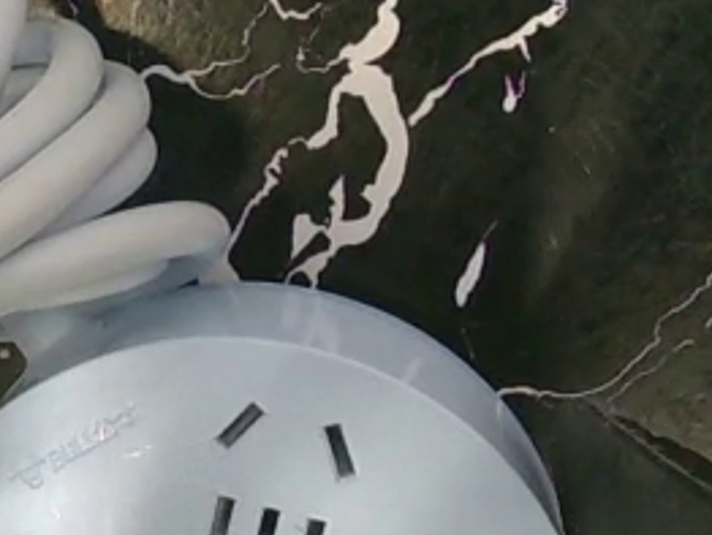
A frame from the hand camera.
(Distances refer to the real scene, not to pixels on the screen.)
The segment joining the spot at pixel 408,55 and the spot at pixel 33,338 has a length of 2.7 in.
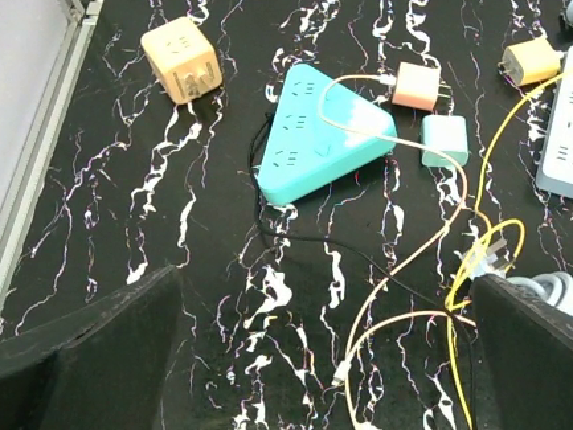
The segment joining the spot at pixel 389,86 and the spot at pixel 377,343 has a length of 10.8 in.
